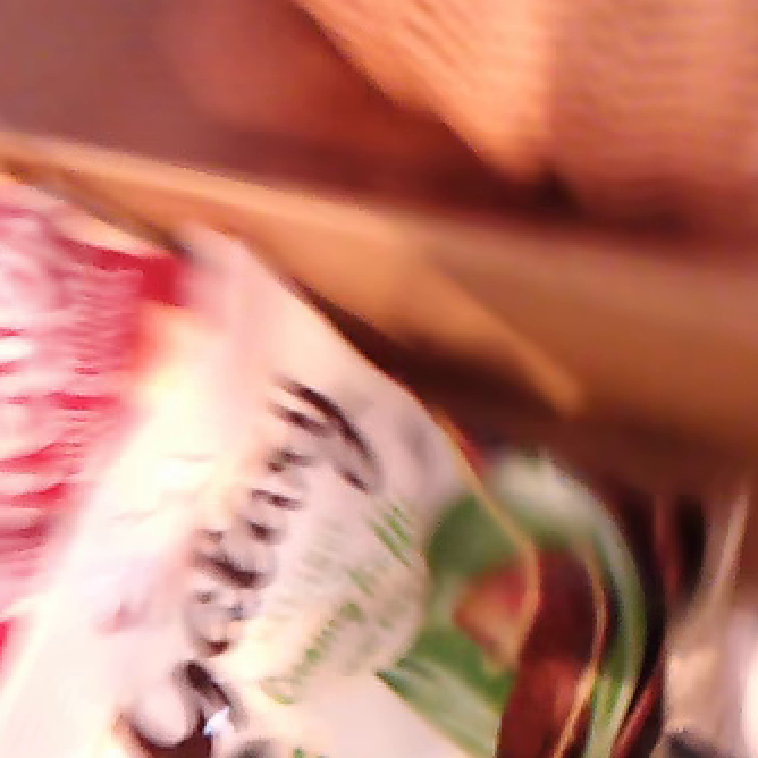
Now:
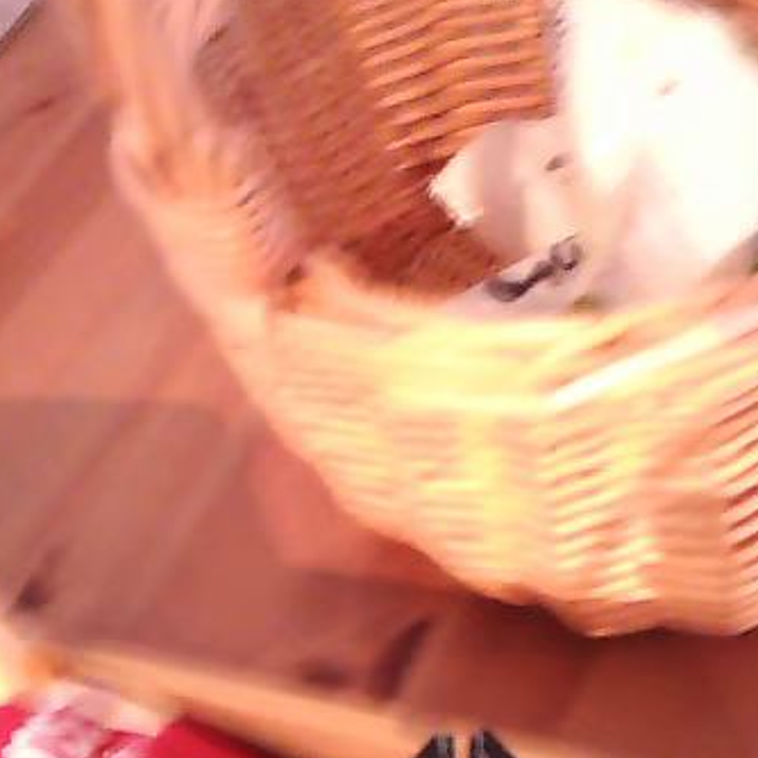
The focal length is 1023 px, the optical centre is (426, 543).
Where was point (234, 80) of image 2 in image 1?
out of view
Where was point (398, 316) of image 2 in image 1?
out of view
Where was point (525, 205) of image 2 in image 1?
out of view
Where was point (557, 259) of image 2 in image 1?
out of view
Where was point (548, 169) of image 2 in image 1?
out of view
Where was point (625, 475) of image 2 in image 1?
out of view
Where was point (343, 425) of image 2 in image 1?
out of view
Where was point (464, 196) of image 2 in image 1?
out of view
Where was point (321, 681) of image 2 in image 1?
hidden
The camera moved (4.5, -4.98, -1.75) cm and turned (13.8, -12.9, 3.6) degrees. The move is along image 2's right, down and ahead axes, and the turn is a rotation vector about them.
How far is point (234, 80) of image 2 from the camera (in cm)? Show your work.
Match in image 1: out of view, so can't triangulate
Estimated depth ~ 27.3 cm
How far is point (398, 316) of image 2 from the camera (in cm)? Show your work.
Match in image 1: out of view, so can't triangulate
Estimated depth ~ 18.6 cm
